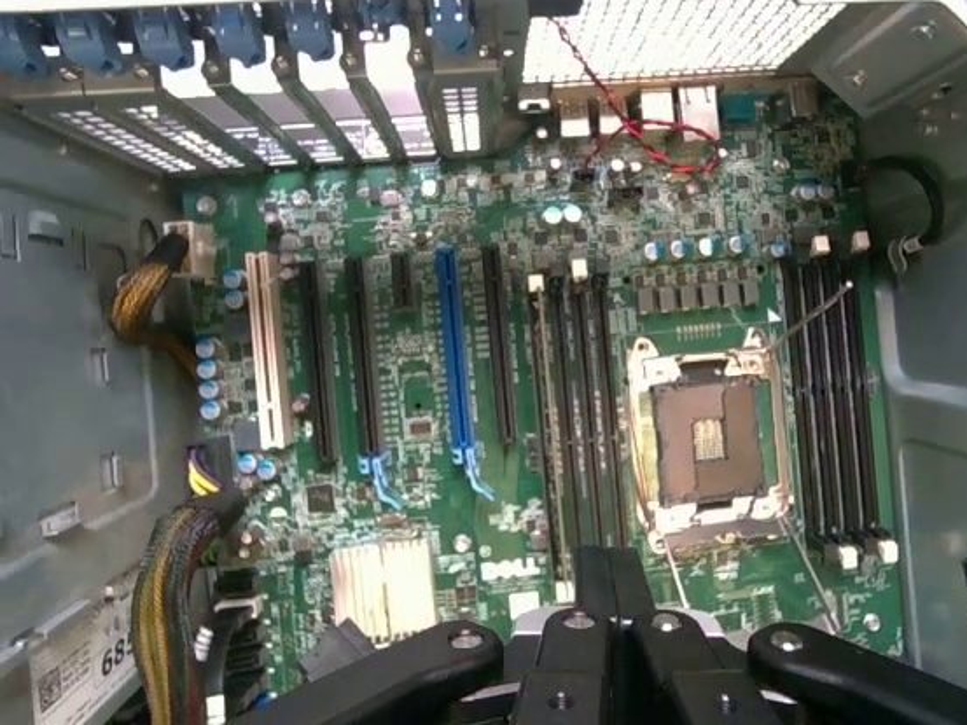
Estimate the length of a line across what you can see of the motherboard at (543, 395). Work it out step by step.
True span ≈ 32.1 cm
Endpoints: (203, 424), (879, 368)
Span in pixels = √((879 - 203)² + (424 - 368)²) = 678 px
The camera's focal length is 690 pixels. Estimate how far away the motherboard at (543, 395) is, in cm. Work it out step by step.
Depth = focal length × true span / span in pixels = 690 × 32.1 / 678 = 32.7 cm
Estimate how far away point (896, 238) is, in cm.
32.3
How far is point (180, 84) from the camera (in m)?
0.210
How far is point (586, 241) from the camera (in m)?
0.328
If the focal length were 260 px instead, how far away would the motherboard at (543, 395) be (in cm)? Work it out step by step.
Depth = focal length × true span / span in pixels = 260 × 32.1 / 678 = 12.3 cm
